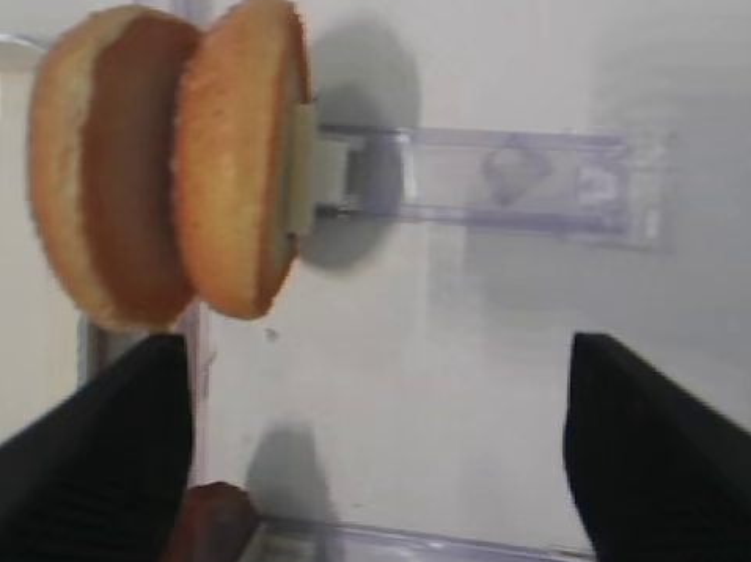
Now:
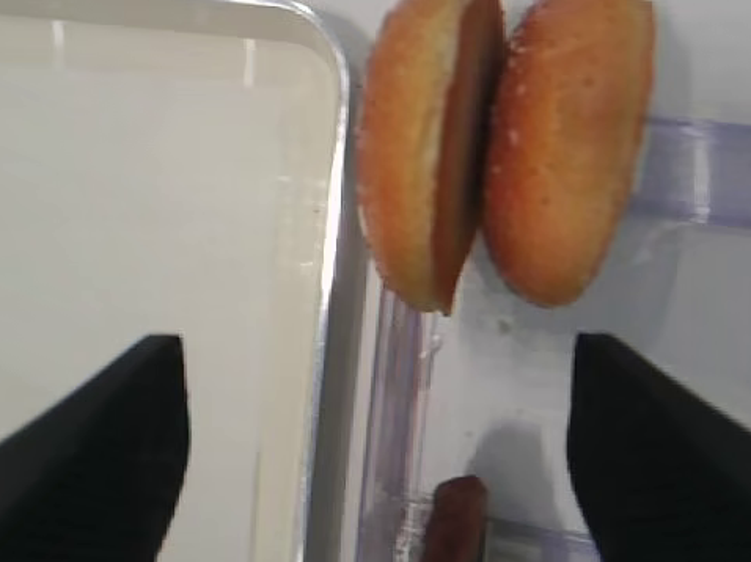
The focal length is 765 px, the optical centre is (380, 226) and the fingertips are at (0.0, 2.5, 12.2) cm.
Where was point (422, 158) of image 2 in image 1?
[64, 193]
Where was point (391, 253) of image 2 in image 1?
[69, 283]
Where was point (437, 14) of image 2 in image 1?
[72, 57]
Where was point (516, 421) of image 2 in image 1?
[289, 423]
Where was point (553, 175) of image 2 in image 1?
[199, 200]
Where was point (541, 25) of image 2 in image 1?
[198, 58]
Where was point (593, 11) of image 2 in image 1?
[230, 45]
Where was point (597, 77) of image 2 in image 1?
[225, 108]
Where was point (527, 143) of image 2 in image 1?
[179, 171]
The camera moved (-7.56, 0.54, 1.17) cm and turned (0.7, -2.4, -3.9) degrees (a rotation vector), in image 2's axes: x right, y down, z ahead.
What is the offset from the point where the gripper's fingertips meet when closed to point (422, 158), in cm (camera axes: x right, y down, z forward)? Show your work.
In image 1: (64, 193)
Lens distortion: small
Corrected for the turn = (64, 193) rotated by (-0.7, 2.4, 3.9) degrees = (104, 183)
Parallax in x = 104 - 422 = -318 px
Pixels from centre = 104 - 380 = -276 px
Depth = (focal length · move right - pixels from centre · move ahead) / parallax = (765 · (-7.56) - (-276) · 1.17) / (-318) = (-5783.4 - (-322.92)) / (-318) = -5460.48 / (-318) = 17.2 cm
Right of the camera = (x - centre x) · depth / focal length = (422 - 380) · 17.2 / 765 = 0.9 cm
Down from the camera = (y - centre y) · depth / focal length = (158 - 226) · 17.2 / 765 = -1.5 cm
From the fingertips = (right, down, depth) - fingertips = (0.9, -1.5, 17.2) - (0.0, 2.5, 12.2) = (0.9, -4.0, 5.0) cm
Between the fingers? no
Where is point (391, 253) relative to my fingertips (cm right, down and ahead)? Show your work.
In image 1: (69, 283)
Lens distortion: small
Corrected for the turn = (69, 283) rotated by (-0.7, 2.4, 3.9) degrees = (102, 272)
Parallax in x = 102 - 391 = -289 px
Pixels from centre = 102 - 380 = -278 px
Depth = (focal length · move right - pixels from centre · move ahead) / parallax = (765 · (-7.56) - (-278) · 1.17) / (-289) = (-5783.4 - (-325.26)) / (-289) = -5458.14 / (-289) = 18.9 cm
Right of the camera = (x - centre x) · depth / focal length = (391 - 380) · 18.9 / 765 = 0.3 cm
Down from the camera = (y - centre y) · depth / focal length = (253 - 226) · 18.9 / 765 = 0.7 cm
From the fingertips = (right, down, depth) - fingertips = (0.3, 0.7, 18.9) - (0.0, 2.5, 12.2) = (0.3, -1.8, 6.7) cm
Between the fingers? no
